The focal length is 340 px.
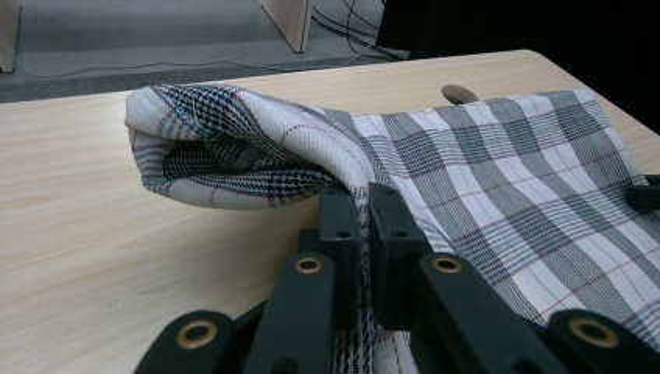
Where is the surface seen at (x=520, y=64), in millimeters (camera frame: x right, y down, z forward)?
(297, -191, 520)

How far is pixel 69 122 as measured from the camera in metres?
0.28

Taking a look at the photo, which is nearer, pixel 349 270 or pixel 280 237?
pixel 349 270

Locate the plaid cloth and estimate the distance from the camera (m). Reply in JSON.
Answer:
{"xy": [500, 187], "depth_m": 0.310}

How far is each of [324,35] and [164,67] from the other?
90.0cm

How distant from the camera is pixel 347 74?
406 millimetres

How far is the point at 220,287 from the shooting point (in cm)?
21.3

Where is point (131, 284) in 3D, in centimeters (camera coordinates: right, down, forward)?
(-12.0, 5.9, 20.3)

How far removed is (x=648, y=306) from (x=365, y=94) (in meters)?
0.31

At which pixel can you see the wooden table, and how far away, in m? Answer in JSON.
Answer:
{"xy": [95, 218], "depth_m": 0.226}

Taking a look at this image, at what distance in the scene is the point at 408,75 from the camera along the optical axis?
16.94 inches

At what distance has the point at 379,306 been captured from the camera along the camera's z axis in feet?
0.27

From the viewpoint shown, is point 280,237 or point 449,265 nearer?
point 449,265

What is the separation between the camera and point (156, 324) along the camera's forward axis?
0.19m

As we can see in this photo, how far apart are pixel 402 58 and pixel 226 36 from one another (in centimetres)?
93.4

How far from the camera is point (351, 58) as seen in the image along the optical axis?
1.80 meters

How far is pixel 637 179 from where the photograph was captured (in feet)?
1.12

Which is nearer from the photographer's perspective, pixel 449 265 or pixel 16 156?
pixel 449 265

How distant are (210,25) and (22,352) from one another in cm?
190.3
